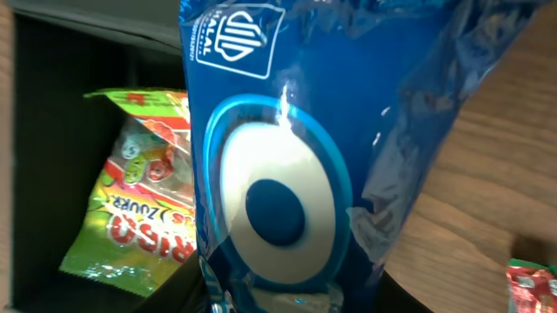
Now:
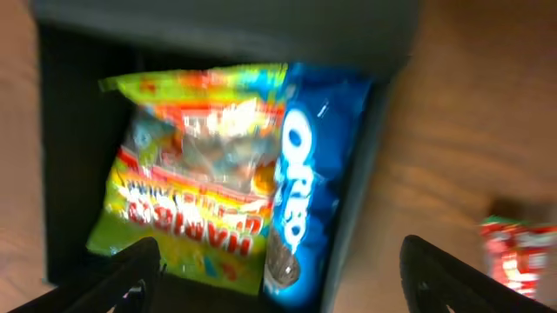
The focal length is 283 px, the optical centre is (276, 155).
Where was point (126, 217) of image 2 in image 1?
[108, 236]
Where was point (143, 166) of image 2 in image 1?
[128, 182]
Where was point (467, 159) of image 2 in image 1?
[489, 190]
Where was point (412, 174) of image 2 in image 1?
[425, 203]
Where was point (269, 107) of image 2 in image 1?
hidden
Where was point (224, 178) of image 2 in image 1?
hidden
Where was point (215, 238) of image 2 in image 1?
hidden
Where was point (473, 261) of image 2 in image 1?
[492, 305]
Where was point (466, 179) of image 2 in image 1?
[486, 212]
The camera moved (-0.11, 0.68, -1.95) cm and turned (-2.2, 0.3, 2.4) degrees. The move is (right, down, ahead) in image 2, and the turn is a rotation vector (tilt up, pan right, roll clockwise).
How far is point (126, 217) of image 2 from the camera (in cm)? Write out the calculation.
Match in image 1: (108, 236)
Lens distortion: small
Without the rotation = (108, 236) rotated by (2.2, -0.3, -2.4) degrees = (111, 232)
Parallax in x = 111 − 126 = -15 px
Pixels from centre = 111 − 276 = -165 px
Depth = (focal length × move right − pixels from centre × move ahead) / parallax = (283 × (-0.11) − (-165) × (-1.95)) / (-15) = (-31.13 − 321.75) / (-15) = -352.88 / (-15) = 23.5 cm
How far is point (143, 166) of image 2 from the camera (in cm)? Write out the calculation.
Match in image 1: (128, 182)
Lens distortion: small
Without the rotation = (128, 182) rotated by (2.2, -0.3, -2.4) degrees = (128, 177)
Parallax in x = 128 − 143 = -15 px
Pixels from centre = 128 − 276 = -148 px
Depth = (focal length × move right − pixels from centre × move ahead) / parallax = (283 × (-0.11) − (-148) × (-1.95)) / (-15) = (-31.13 − 288.6) / (-15) = -319.73 / (-15) = 21.3 cm
